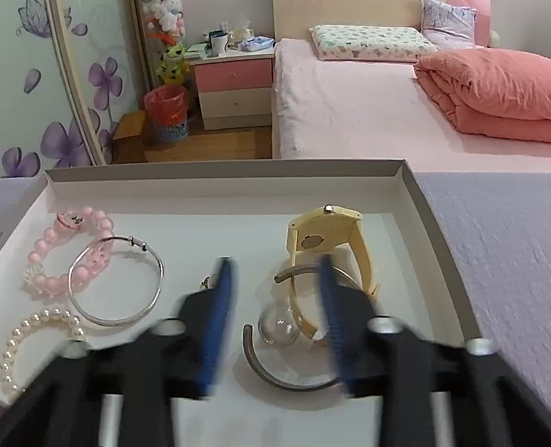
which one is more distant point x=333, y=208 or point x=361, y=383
point x=333, y=208

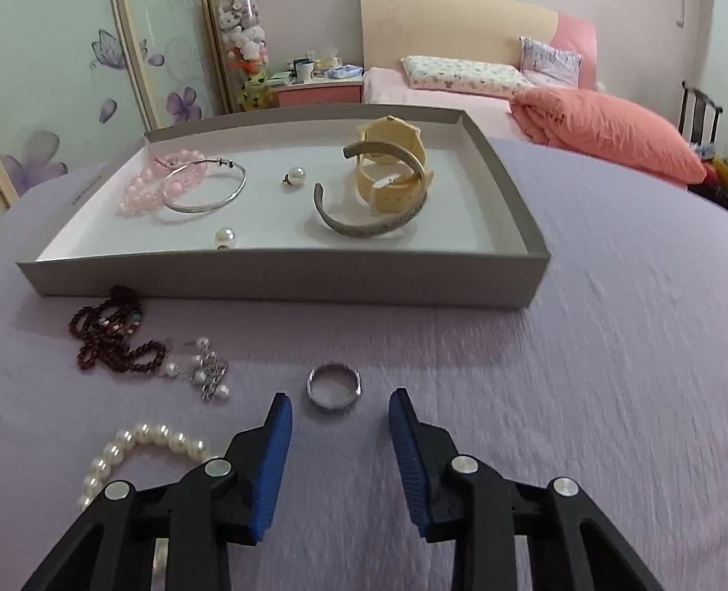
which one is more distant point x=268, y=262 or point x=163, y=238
point x=163, y=238

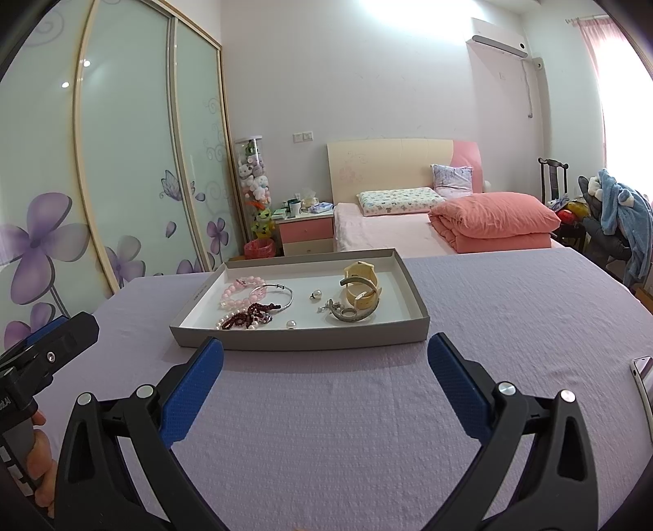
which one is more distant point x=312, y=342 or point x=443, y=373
point x=312, y=342

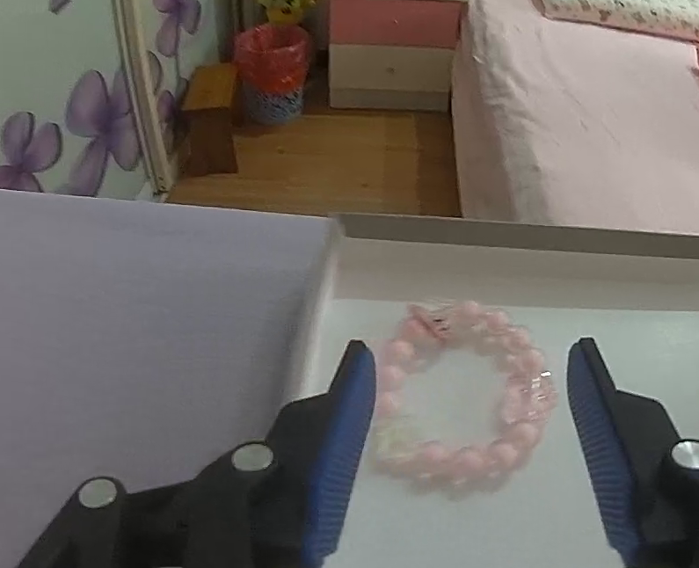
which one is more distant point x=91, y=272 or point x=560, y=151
point x=560, y=151

